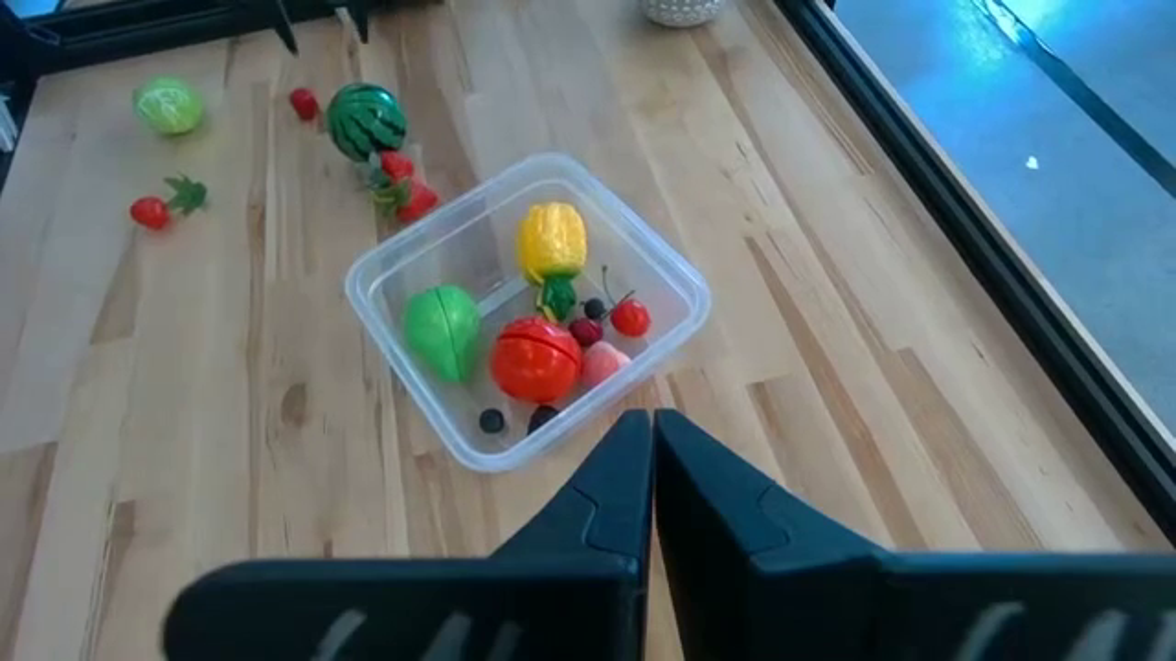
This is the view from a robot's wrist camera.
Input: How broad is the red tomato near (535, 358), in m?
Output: Around 0.055 m across.
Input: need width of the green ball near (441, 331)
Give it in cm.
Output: Around 4.8 cm across.
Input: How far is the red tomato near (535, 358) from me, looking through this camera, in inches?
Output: Depth: 13.8 in.
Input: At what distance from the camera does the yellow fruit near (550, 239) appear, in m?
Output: Somewhere near 0.390 m.
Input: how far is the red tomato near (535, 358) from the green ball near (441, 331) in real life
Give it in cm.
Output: It comes to 6.5 cm.
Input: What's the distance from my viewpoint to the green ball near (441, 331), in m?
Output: Roughly 0.370 m from the viewpoint.
